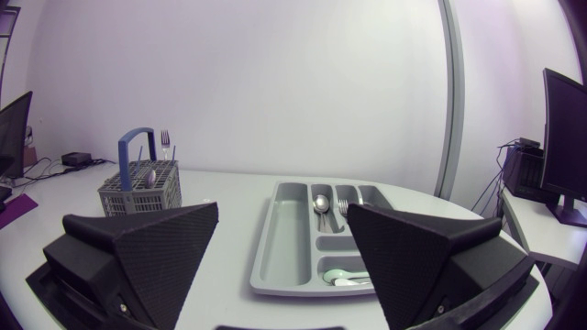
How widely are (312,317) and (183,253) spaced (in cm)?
24.7

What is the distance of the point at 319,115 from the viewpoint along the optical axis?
0.78 m

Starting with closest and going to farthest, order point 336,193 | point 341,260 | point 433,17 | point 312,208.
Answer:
1. point 341,260
2. point 312,208
3. point 336,193
4. point 433,17

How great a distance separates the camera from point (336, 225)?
0.42 meters

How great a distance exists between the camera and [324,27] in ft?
2.30

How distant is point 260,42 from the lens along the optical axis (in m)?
0.71

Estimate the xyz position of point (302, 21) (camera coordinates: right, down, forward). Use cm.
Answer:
(6.7, -52.1, 69.7)

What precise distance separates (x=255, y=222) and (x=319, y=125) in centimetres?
46.5

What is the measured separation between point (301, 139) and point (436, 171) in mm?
670

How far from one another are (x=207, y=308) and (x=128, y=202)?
22.1 centimetres

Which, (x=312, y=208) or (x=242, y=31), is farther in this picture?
(x=242, y=31)

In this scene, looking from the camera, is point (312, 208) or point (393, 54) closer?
point (312, 208)

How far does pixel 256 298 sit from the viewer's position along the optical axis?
24.2 cm

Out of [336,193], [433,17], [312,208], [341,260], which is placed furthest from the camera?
[433,17]

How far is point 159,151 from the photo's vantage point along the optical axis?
2.665 ft

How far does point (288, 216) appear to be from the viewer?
0.48 m

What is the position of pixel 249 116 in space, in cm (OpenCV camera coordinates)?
(-13.8, -14.3, 77.9)

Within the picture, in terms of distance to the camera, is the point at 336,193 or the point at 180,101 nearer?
the point at 336,193

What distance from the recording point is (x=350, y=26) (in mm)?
695

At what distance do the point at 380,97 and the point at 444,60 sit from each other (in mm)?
433

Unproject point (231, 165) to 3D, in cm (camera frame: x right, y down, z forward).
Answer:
(-21.5, 4.4, 82.0)

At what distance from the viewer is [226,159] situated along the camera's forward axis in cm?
81.6

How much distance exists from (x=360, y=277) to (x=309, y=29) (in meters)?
0.81
